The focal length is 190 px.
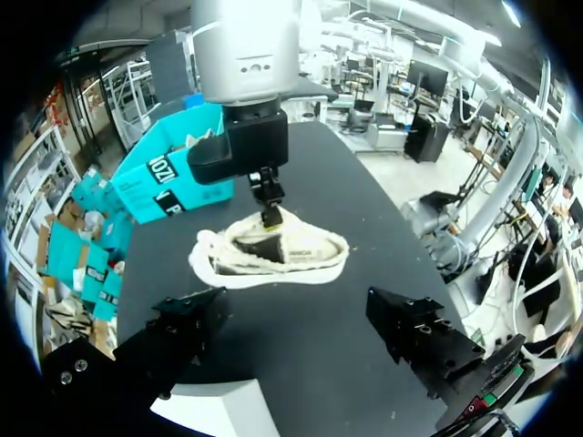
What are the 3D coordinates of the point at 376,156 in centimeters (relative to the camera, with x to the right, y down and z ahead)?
(86.9, -73.5, 188.0)

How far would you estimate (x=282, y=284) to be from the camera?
0.311 meters

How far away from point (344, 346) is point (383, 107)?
91.29 inches

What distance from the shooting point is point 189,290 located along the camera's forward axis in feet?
0.976

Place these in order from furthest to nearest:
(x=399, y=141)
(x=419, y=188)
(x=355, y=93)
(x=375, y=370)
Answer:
(x=355, y=93) > (x=399, y=141) > (x=419, y=188) > (x=375, y=370)

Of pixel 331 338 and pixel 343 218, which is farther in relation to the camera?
pixel 343 218

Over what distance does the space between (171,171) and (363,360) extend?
488mm

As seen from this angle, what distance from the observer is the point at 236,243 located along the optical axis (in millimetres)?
276

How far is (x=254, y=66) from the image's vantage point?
0.107m

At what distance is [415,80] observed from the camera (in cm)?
134.0

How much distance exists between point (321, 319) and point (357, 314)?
2.34 inches

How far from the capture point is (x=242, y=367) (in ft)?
0.727

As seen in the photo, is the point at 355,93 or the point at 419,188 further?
the point at 355,93

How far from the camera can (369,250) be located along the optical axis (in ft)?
1.142

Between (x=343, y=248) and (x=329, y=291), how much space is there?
76 mm

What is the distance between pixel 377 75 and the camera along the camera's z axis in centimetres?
152.4

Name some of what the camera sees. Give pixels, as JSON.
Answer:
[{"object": "shoe", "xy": [273, 257]}]

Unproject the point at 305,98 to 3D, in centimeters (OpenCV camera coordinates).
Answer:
(6.1, -86.0, 112.5)
